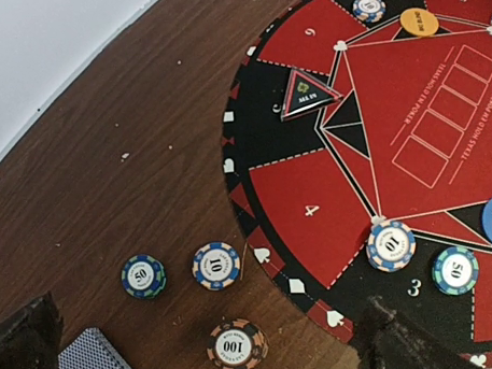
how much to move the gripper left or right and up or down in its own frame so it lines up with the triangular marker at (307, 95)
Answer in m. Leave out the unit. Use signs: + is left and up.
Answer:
-0.103, -0.026
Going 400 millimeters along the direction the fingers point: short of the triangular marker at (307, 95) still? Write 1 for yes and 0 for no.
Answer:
0
